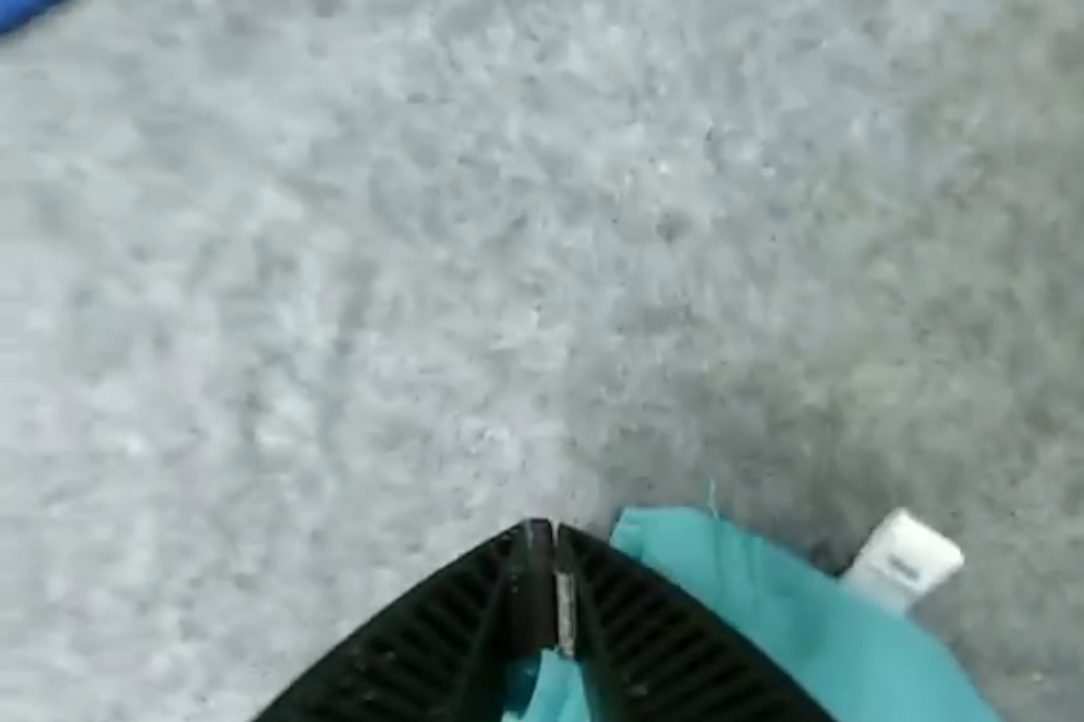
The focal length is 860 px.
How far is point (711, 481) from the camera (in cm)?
13.7
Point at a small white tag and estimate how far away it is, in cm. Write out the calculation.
Position in the image: (903, 553)
Opposite edges: (877, 603), (933, 528)
Span in the image = sqrt((933 - 877)^2 + (603 - 528)^2) = 94 px
True span ≈ 1.5 cm
Distance = focal length * true span / span in the image = 860 * 1.5 / 94 = 13.7 cm
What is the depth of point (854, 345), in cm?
13.1
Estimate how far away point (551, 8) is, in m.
0.115
